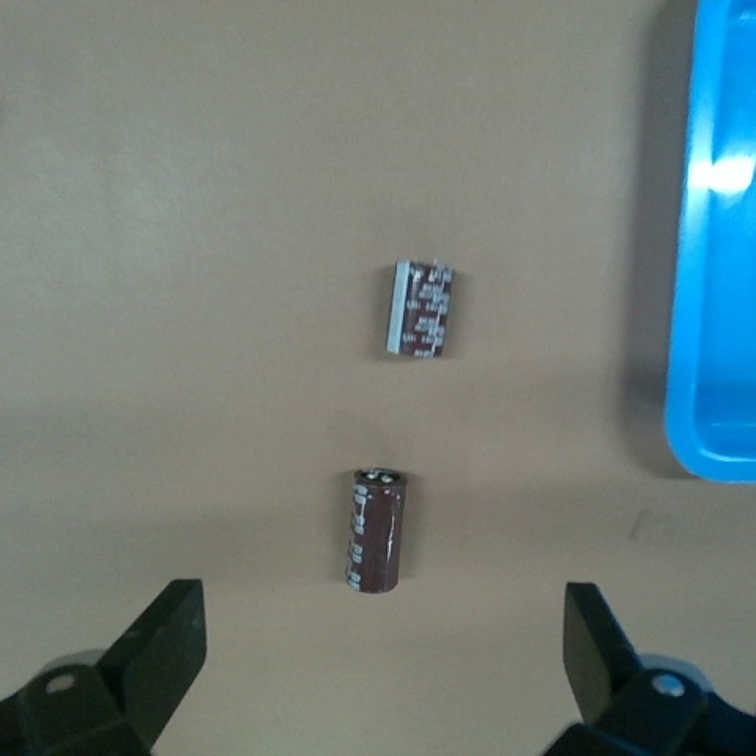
In this wrist-cam shot, is the dark electrolytic capacitor located at [380, 489] on the left or the right side of the fingers?
Left.
How much further along its pointing direction must the tool tip go to reach the level of the dark electrolytic capacitor located at [380, 489]?
15.2 centimetres.
